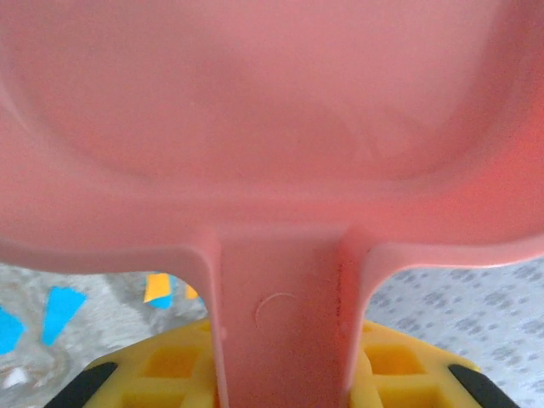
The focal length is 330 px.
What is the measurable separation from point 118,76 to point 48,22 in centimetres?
1.8

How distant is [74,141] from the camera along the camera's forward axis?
0.082m

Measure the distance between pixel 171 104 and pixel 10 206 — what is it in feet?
0.129

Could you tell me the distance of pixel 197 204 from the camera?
0.233 feet

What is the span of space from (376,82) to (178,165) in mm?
53

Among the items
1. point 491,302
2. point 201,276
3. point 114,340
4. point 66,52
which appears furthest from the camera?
point 491,302

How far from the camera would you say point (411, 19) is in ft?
0.247

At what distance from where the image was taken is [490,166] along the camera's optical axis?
0.077 meters

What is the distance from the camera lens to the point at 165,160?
84 millimetres

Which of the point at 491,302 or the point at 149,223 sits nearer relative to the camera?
the point at 149,223

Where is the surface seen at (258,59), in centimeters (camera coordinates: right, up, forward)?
(-0.4, 3.4, 7.8)

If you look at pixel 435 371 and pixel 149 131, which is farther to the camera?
pixel 149 131

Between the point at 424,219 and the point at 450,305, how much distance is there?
82.4 centimetres

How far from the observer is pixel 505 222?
63mm

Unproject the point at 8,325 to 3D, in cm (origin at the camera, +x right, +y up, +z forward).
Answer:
(-26.7, -12.1, 32.9)

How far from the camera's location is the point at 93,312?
1.371ft

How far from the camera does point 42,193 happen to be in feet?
0.221

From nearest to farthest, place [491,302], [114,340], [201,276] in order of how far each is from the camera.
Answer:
1. [201,276]
2. [114,340]
3. [491,302]

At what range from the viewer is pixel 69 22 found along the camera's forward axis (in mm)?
74

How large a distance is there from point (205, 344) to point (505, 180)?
0.074m

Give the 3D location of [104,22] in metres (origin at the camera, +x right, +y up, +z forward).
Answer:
(-0.039, 0.041, 0.074)

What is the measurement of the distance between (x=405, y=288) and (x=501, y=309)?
20.1 centimetres

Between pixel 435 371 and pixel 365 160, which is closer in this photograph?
pixel 435 371
